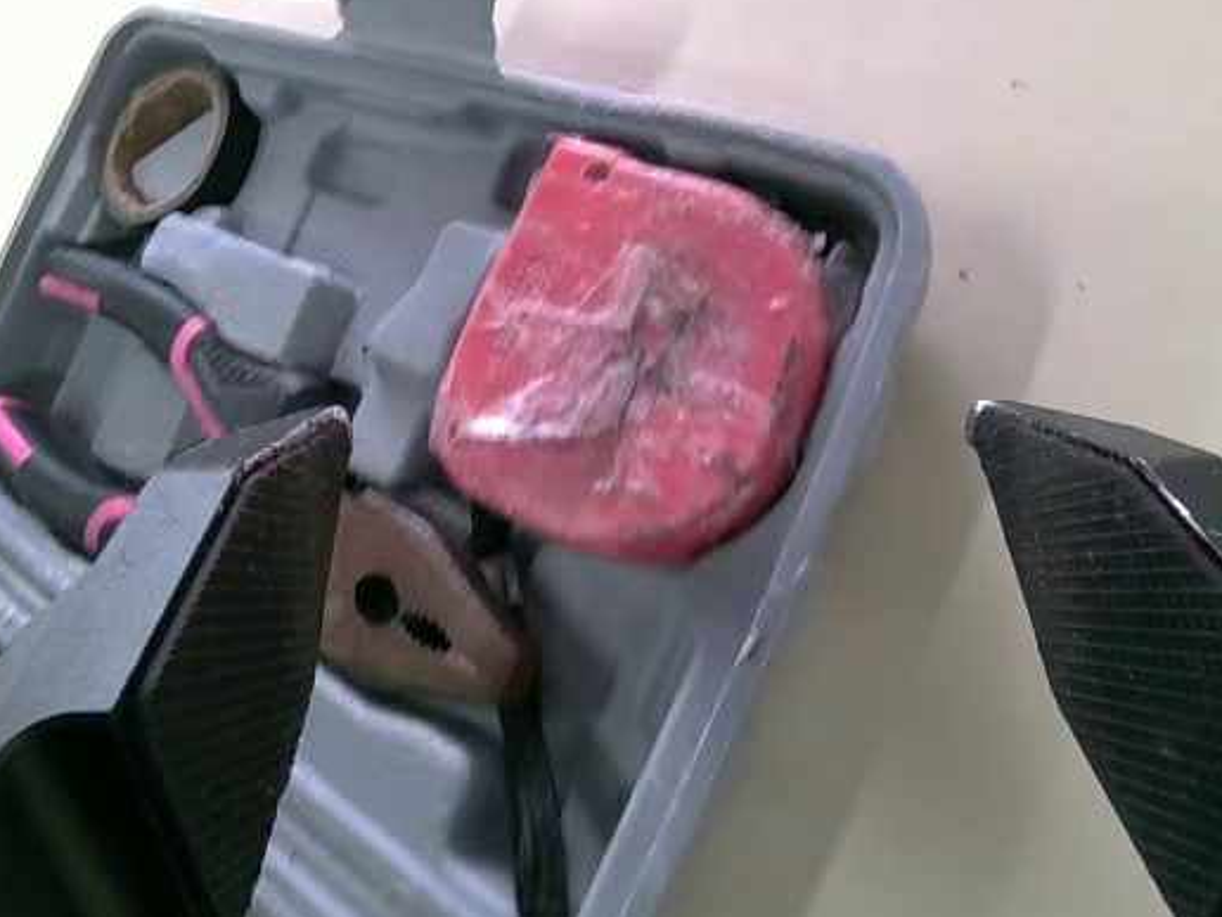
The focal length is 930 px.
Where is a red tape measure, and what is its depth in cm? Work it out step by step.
Position in the image: (628, 375)
Edge pixels: (572, 545), (707, 178)
Size in the image = √((707 - 572)² + (545 - 178)²) = 391 px
Actual size ≈ 5.4 cm
Distance from the camera = focal length · actual size / size in the image = 930 · 5.4 / 391 = 12.8 cm
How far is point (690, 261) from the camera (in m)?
0.127
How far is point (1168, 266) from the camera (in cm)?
11.2
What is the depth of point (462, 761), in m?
0.135
